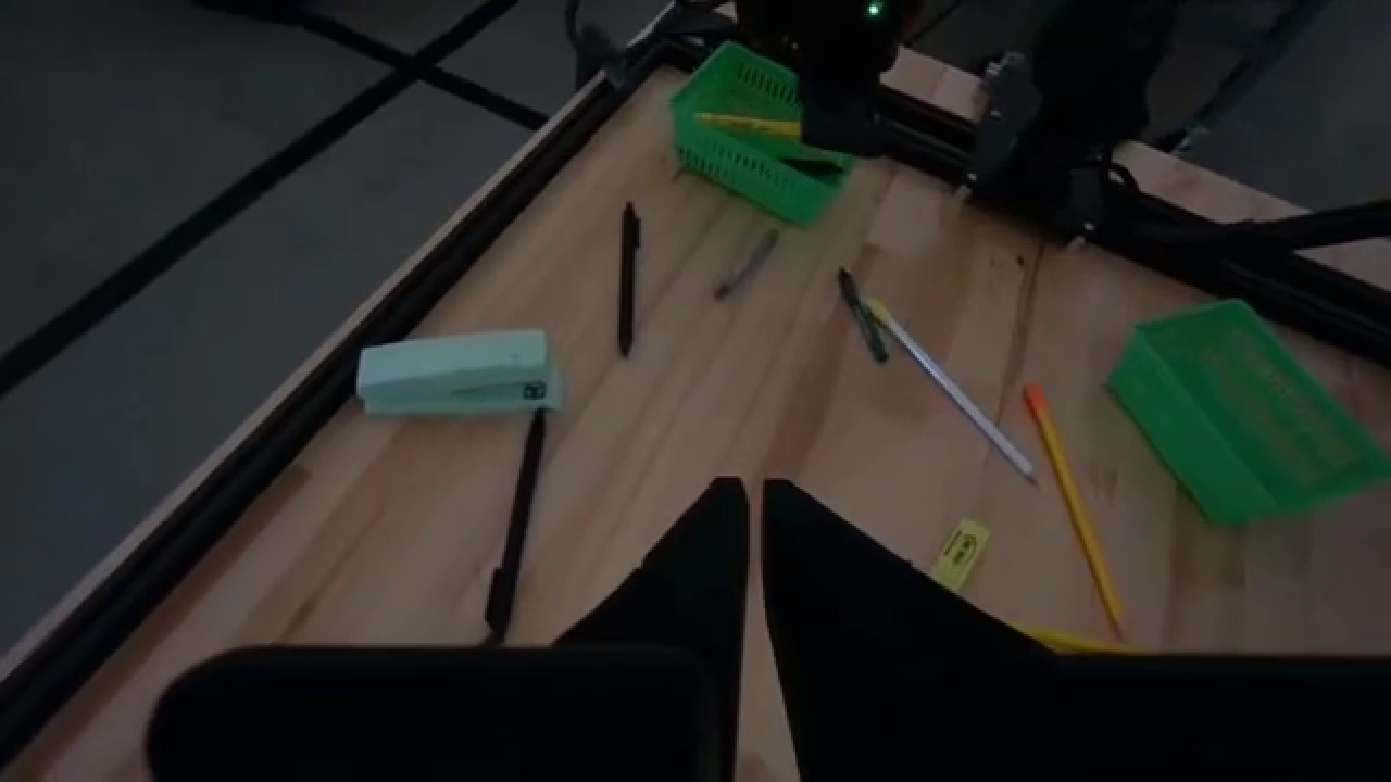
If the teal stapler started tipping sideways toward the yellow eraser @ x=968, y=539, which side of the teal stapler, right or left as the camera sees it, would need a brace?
Right.
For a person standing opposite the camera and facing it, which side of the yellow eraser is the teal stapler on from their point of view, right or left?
Right.
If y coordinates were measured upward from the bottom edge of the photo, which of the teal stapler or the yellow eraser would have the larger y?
The teal stapler.
